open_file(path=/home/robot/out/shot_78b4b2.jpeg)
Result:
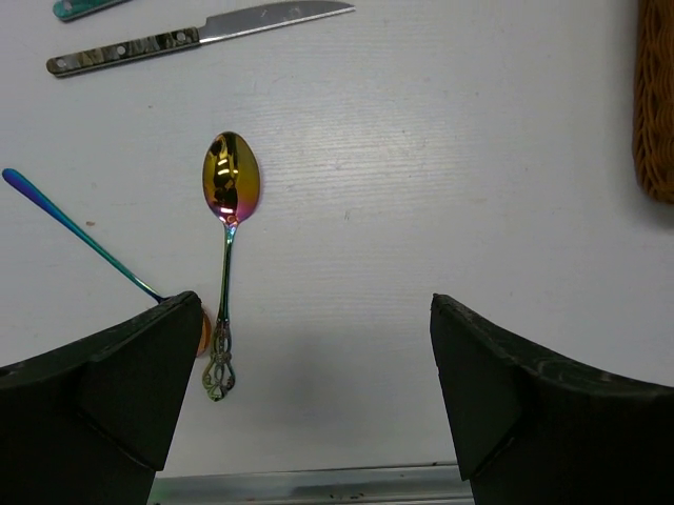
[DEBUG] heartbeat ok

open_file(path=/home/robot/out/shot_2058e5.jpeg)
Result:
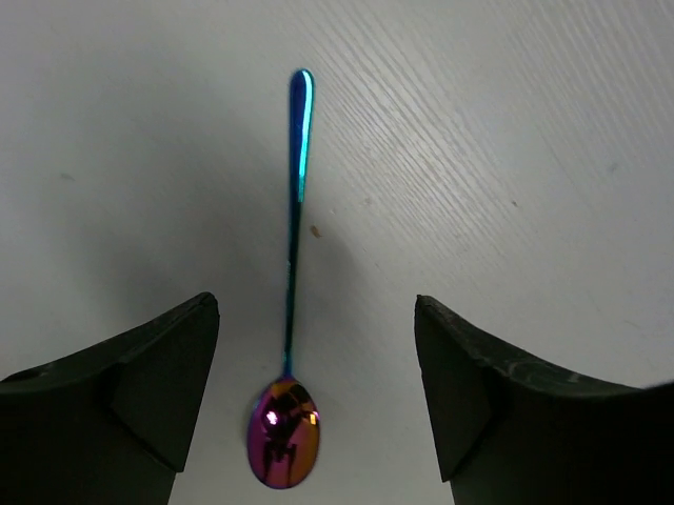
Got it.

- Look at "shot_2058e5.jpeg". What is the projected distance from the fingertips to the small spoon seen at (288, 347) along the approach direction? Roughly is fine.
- ~2 cm.
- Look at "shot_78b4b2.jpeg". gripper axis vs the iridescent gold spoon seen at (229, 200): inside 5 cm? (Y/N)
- N.
